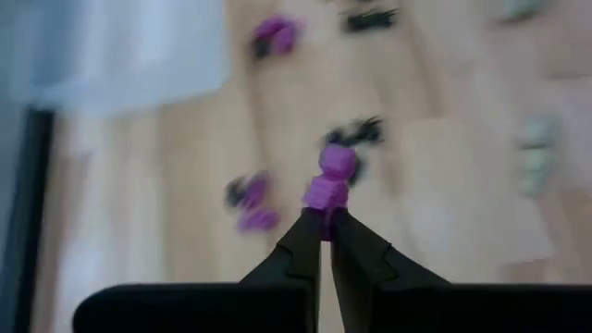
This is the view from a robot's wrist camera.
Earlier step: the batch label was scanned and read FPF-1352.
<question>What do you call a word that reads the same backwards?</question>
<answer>A palindrome</answer>
<question>Of the purple trinket seen at (330,178) and the surface at (385,72), which sits deeper in the scene? Return JSON.</question>
<answer>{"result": "surface at (385,72)"}</answer>
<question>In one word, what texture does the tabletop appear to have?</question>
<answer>Woodgrain</answer>
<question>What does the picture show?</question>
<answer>A black gripper holds a small purple object above a light wooden surface scattered with blurry purple, black and pale green items.</answer>
<question>Judging by depth only, is the surface at (294,82) nearer to the viewer than the surface at (332,166)? Return JSON.</question>
<answer>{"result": false}</answer>
<question>So how far away from us is the surface at (206,185) in this picture (millimeters)? Return JSON.</question>
<answer>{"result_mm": 281}</answer>
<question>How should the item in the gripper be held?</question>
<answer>Grip it gently but firmly, since it is small and could slip out.</answer>
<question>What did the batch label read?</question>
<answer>The batch label read FPF-1352.</answer>
<question>Going by depth from the camera, is the surface at (281,94) the nearer one relative to the surface at (410,165)? Return JSON.</question>
<answer>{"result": false}</answer>
